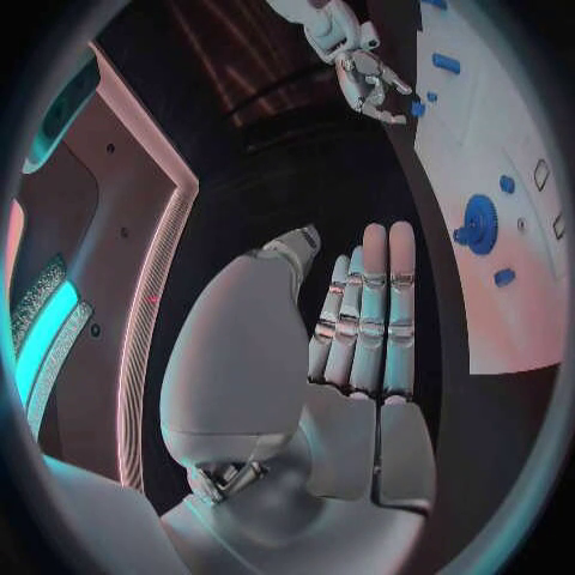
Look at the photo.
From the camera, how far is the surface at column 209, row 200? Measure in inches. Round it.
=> 50 inches
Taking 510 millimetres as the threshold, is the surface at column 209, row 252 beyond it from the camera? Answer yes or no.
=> yes
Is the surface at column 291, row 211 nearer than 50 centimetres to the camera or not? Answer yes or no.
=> no
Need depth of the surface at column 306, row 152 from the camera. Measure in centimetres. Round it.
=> 98 centimetres
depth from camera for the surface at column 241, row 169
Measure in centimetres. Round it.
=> 122 centimetres
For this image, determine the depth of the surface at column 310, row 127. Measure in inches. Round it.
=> 42 inches
